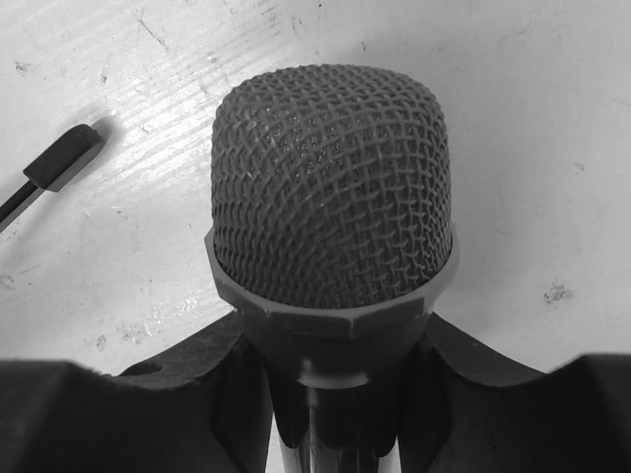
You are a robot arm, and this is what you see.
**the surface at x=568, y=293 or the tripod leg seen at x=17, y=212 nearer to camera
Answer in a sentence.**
Of the tripod leg seen at x=17, y=212 and the surface at x=568, y=293, the one nearer the lens is the tripod leg seen at x=17, y=212.

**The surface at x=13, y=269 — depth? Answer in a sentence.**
The camera is separated from the surface at x=13, y=269 by 15.6 cm.

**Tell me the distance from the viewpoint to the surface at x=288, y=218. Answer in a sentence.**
Along the camera's viewing axis, the surface at x=288, y=218 is 7.3 cm out.

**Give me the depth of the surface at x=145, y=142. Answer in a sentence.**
In this image, the depth of the surface at x=145, y=142 is roughly 13.9 cm.

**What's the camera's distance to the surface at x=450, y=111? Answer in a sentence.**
The camera sees the surface at x=450, y=111 at a depth of 13.2 cm.

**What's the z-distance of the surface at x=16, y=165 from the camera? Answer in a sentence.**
The depth at the surface at x=16, y=165 is 14.2 cm.

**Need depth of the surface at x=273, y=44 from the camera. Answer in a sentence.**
The camera is separated from the surface at x=273, y=44 by 12.7 cm.

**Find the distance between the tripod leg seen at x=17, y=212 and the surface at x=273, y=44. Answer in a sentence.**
Measured point to point, the tripod leg seen at x=17, y=212 and the surface at x=273, y=44 are 9.2 cm apart.

